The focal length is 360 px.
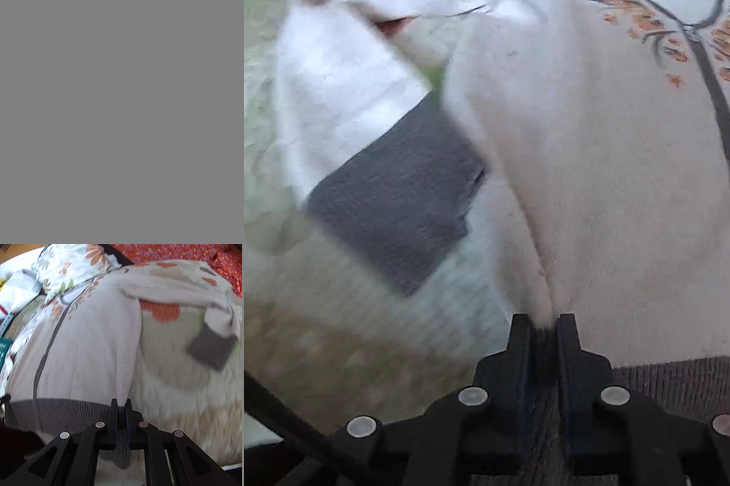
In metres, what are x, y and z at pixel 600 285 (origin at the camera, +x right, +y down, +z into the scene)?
(0.051, 0.020, 0.157)

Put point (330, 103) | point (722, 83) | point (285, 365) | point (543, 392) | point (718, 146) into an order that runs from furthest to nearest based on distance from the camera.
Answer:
1. point (722, 83)
2. point (718, 146)
3. point (330, 103)
4. point (285, 365)
5. point (543, 392)

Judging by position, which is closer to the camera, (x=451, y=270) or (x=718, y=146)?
(x=451, y=270)

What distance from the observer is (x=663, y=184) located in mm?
185

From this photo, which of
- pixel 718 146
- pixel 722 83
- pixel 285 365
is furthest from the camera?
pixel 722 83

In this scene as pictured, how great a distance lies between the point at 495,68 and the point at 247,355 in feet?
0.725

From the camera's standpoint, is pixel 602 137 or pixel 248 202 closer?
pixel 248 202

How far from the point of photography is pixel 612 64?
0.231m

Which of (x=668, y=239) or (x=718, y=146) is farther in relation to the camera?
(x=718, y=146)

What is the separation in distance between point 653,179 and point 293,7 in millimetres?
262

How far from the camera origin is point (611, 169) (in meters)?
0.185

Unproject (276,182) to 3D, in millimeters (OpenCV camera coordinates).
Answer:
(-115, -31, 170)

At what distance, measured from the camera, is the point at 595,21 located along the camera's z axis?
10.23 inches

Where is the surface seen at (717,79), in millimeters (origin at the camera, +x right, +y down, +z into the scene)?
(196, -144, 244)

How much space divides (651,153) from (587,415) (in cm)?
16.9

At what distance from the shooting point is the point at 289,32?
18.4 centimetres

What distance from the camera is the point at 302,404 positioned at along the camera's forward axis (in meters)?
0.147

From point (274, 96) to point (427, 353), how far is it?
0.603ft

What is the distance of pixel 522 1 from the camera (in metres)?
0.261

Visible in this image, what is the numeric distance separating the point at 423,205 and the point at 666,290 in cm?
12.3

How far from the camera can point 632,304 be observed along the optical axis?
0.155m

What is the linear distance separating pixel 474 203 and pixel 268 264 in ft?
0.359

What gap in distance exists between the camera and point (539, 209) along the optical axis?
169 millimetres
